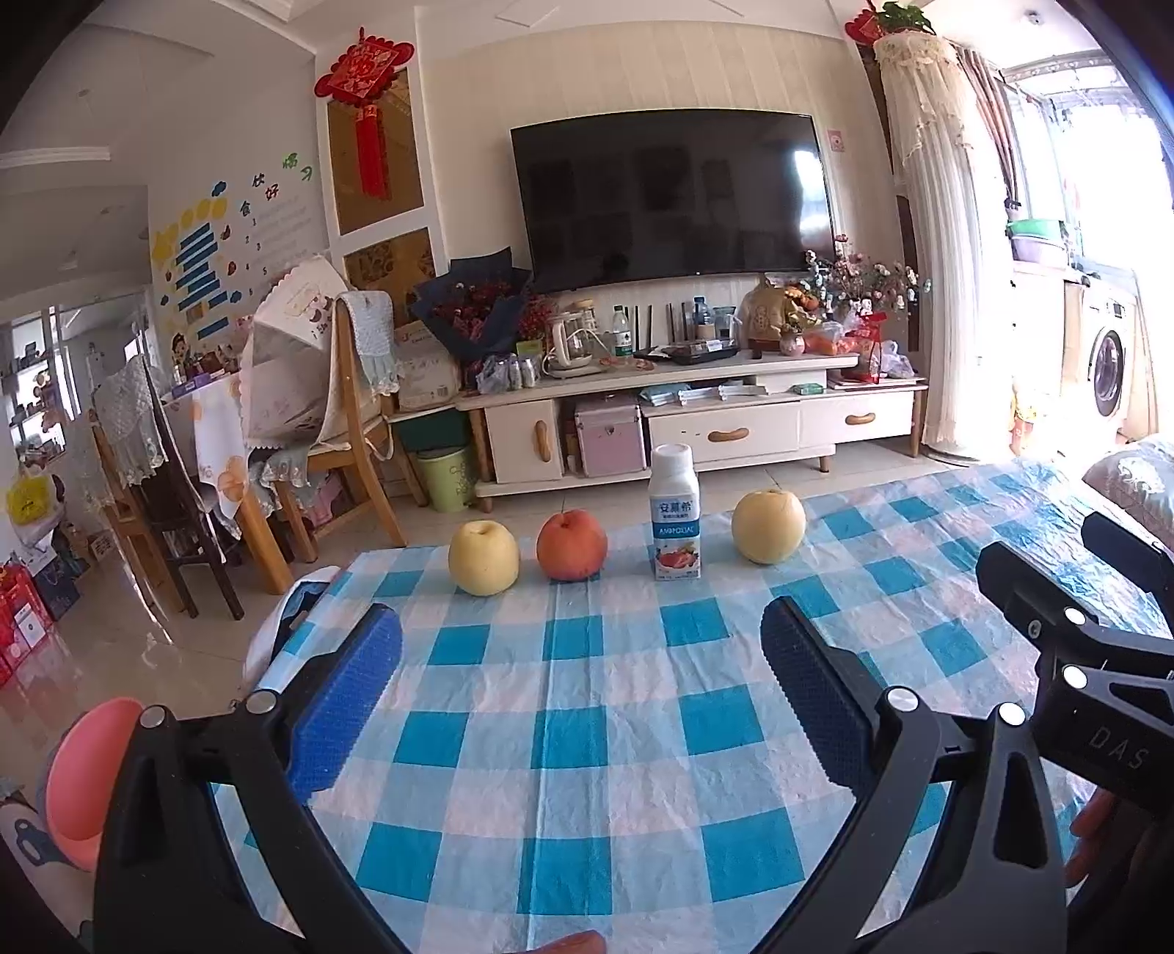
Q: Shooting from very close at one fixed distance, which of the pink bin at pixel (609,425) or the red apple at pixel (572,541) would need fewer photos stitched together to cover all of it?
A: the red apple
Q: Standing equally far from each, which of the red apple at pixel (572,541) or the pink bin at pixel (609,425) would call for the shorter focal length to fill the shot?
A: the pink bin
